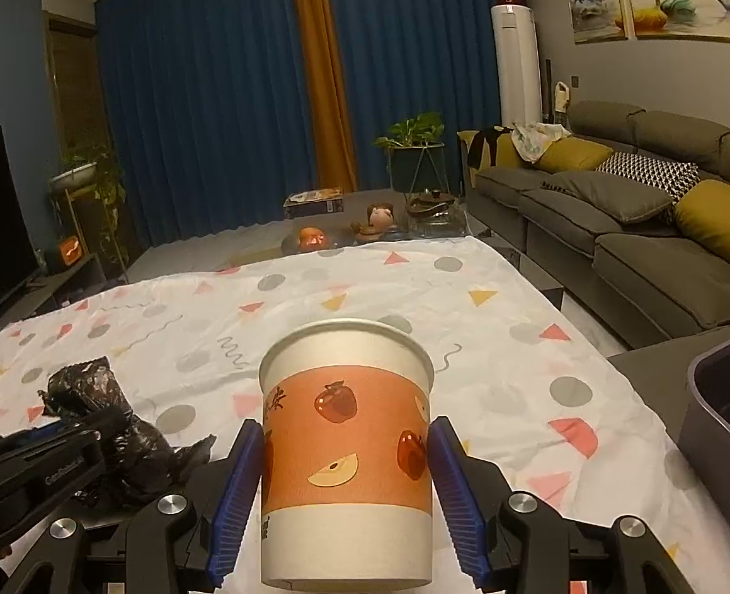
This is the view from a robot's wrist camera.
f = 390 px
[request] What distance separates the surface at 209,229 from the surface at 126,425?
[reply] 3.20 m or so.
[request] Report the depth value at the surface at 397,139.
[reply] Maybe 1.25 m.
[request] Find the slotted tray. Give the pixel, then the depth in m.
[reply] The camera can't see the slotted tray from here.
[request] Point to an orange-and-white paper cup, then give the depth in m.
[reply] 345,471, 0.09 m
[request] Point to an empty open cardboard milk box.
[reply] This image doesn't seem to have an empty open cardboard milk box in it.
[request] how much further is the surface at 77,83 than the grey sofa at 663,238 from the cam
[reply] by 0.79 m
